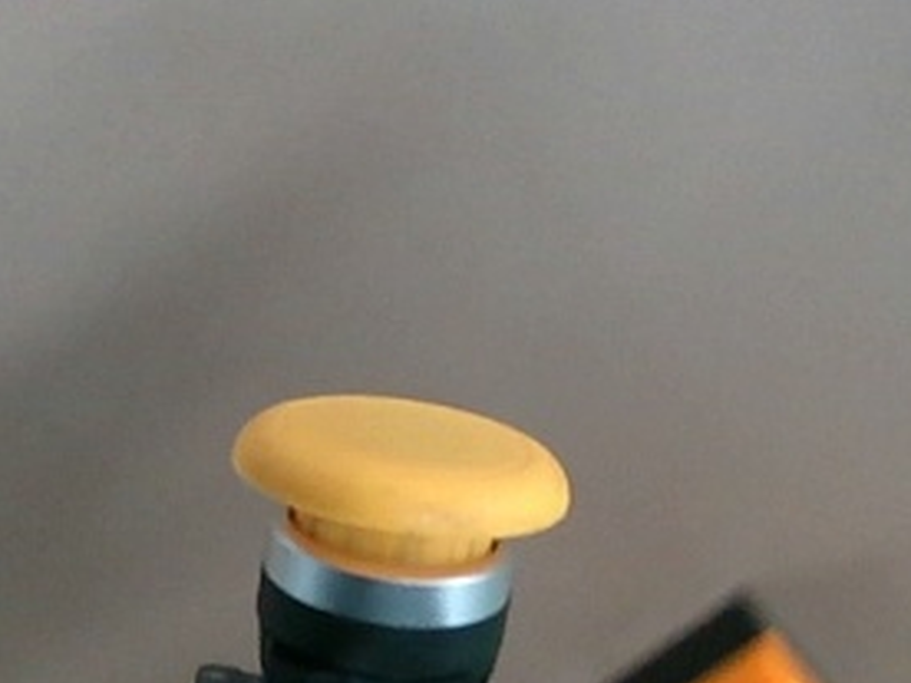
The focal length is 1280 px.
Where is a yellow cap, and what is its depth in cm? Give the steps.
Location: (407, 489)
Edge pixels: (232, 459), (564, 514)
Apparent size = sqrt((564 - 232)**2 + (514 - 459)**2) = 337 px
Real size ~ 3.9 cm
Depth = focal length * real size / apparent size = 1280 * 3.9 / 337 = 14.8 cm
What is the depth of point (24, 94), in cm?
39.7
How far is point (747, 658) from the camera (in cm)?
43.3
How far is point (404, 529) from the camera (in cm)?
13.7
